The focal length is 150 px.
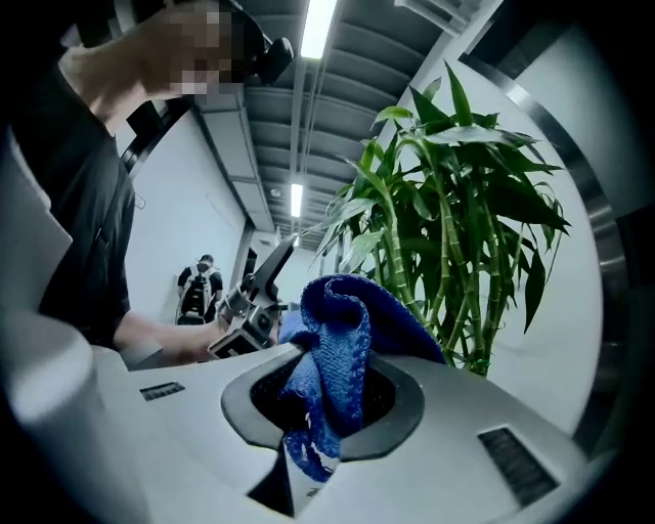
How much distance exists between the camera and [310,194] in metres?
3.50

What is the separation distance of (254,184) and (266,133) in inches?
41.76

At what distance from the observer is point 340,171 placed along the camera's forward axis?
267.4 centimetres

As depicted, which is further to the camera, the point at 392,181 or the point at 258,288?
the point at 392,181

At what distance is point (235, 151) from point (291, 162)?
0.96 m

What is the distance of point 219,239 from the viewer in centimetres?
334.8

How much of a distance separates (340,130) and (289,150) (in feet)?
3.10

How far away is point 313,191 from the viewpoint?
3377 mm

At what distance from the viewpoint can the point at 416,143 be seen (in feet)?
0.90

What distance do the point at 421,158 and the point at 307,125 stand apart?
2.32m

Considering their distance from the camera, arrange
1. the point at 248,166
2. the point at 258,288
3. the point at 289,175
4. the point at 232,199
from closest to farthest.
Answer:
1. the point at 258,288
2. the point at 248,166
3. the point at 289,175
4. the point at 232,199

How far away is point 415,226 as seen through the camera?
0.42m

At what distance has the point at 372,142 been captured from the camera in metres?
0.43

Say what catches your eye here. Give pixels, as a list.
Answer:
- blue cloth (344, 337)

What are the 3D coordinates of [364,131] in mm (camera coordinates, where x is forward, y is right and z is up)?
(1811, 539, 1869)

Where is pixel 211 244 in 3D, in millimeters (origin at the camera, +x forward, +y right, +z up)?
(3009, -2597, 399)

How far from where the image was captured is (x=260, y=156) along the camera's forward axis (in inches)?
95.12

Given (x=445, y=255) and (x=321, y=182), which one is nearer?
(x=445, y=255)
